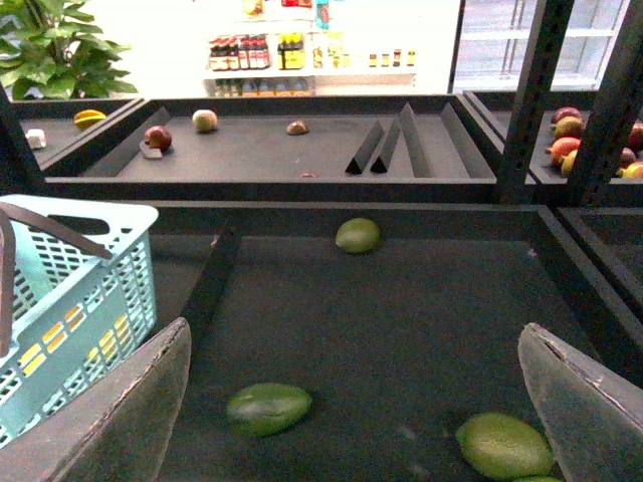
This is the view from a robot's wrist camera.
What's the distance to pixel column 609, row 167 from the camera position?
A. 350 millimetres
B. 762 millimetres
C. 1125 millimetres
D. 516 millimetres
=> B. 762 millimetres
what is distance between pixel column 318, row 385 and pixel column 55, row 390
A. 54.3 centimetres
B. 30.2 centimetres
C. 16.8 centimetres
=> B. 30.2 centimetres
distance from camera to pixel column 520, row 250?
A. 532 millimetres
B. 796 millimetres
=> B. 796 millimetres
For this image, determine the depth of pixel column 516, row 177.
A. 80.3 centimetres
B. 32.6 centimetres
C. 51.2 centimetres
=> A. 80.3 centimetres
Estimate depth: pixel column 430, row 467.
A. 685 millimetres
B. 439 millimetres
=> B. 439 millimetres
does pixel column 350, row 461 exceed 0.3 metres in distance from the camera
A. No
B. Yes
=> B. Yes
